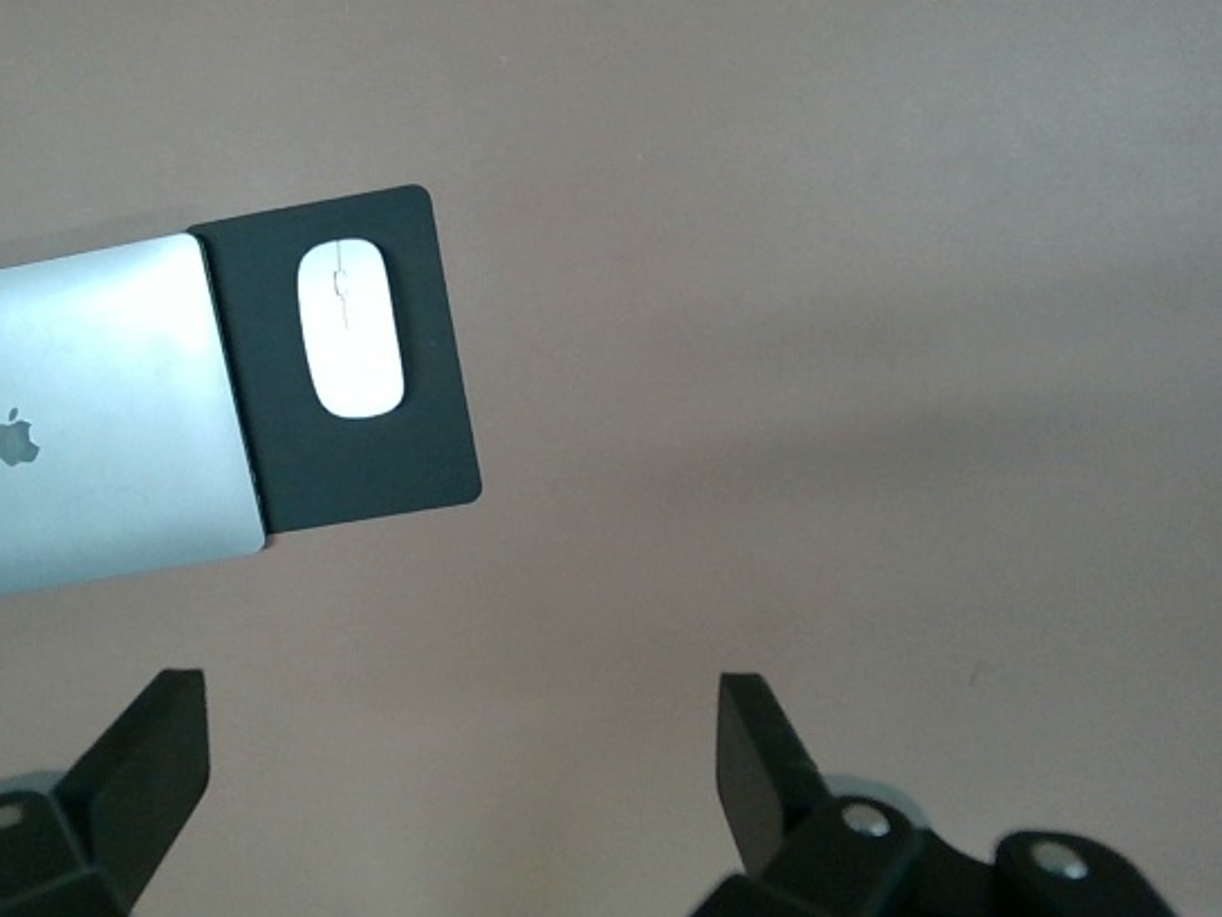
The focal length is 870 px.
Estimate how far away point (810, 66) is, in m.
0.530
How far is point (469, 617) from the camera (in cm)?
58.4
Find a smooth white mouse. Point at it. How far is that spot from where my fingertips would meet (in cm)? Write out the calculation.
Where the fingertips would meet: at (461, 717), depth ≈ 16.4 cm
Smooth white mouse: at (346, 310), depth ≈ 55.2 cm
Forward = object depth − fingertip depth = 55.2 − 16.4 = 38.8 cm
Right of the fingertips ≈ -9.7 cm
Down from the fingertips ≈ -11.2 cm
Total distance = √(forward² + right² + down²) = √(38.8² + (-9.7)² + (-11.2)²) = 41.5 cm
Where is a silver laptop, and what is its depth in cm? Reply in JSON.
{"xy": [12, 429], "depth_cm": 56.7}
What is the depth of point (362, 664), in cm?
59.1
